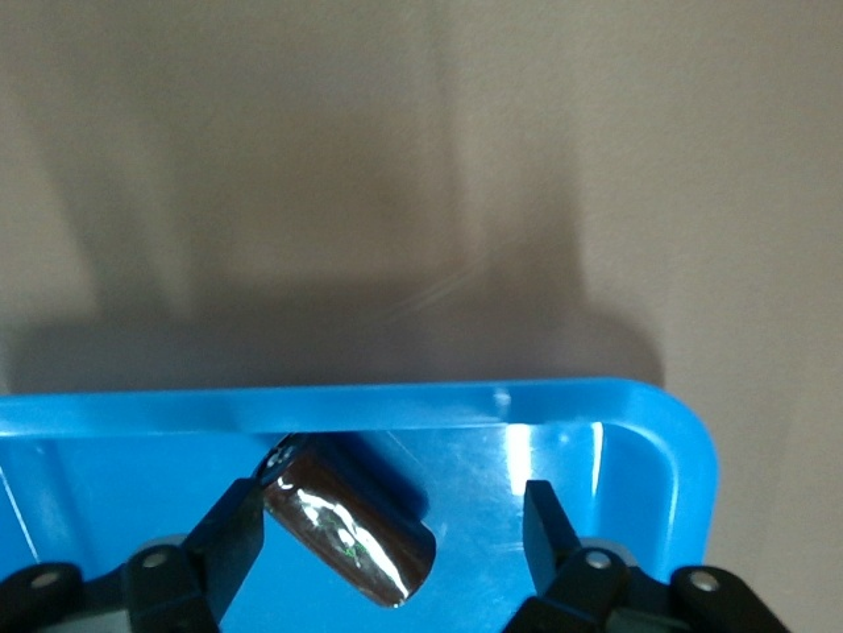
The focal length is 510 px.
| L/R offset from the gripper to the dark shiny capacitor at 349,534 | 13 millimetres to the left |
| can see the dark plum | Nope |
